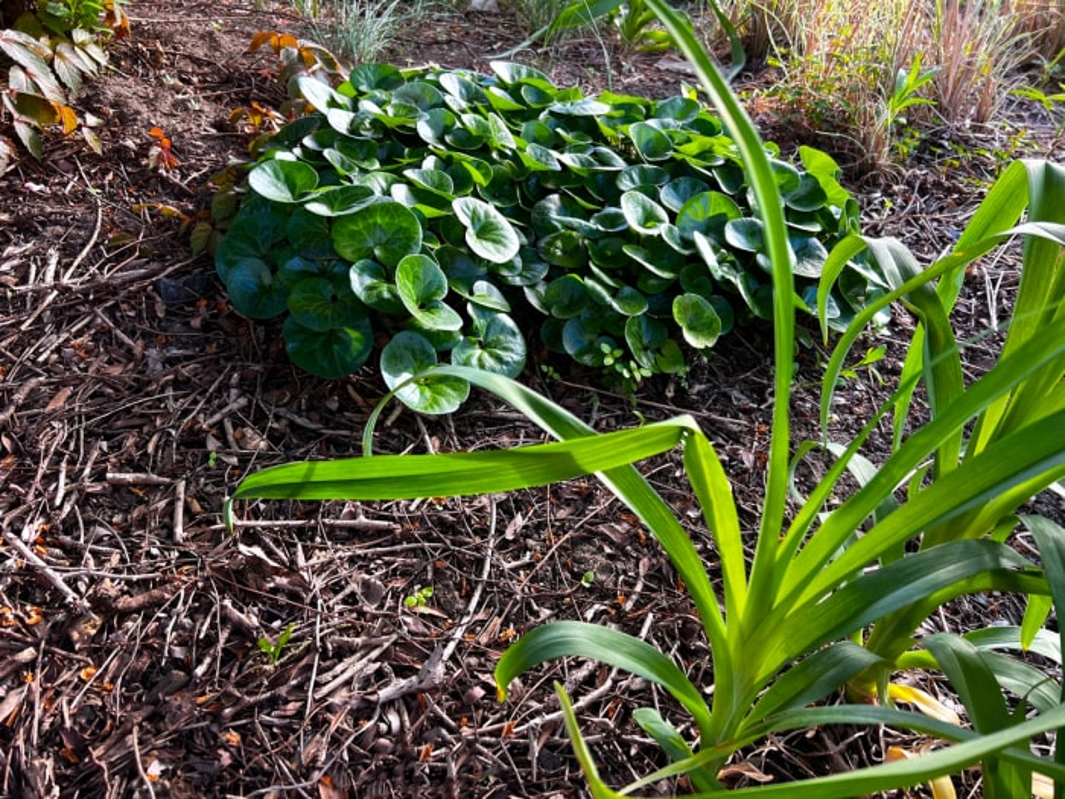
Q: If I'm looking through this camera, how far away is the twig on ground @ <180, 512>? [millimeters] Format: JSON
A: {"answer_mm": 857}
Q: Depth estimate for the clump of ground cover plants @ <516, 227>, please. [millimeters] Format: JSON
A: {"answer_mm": 1057}
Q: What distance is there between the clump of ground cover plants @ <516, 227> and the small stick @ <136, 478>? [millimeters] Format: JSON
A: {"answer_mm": 403}
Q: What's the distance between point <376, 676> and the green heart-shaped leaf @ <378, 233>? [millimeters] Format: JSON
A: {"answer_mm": 374}
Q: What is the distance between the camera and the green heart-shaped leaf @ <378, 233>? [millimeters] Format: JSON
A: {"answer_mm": 965}
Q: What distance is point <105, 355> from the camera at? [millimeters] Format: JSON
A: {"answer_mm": 963}
